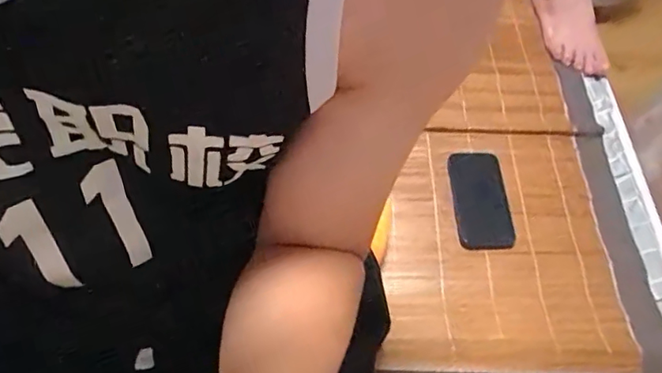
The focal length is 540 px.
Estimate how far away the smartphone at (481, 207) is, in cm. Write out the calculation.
Edge pixels: (471, 152), (489, 249)
Real size across the view ≈ 14.2 cm
Apparent size = √((489 - 471)² + (249 - 152)²) = 99 px
Depth = focal length × real size / apparent size = 540 × 14.2 / 99 = 77.5 cm
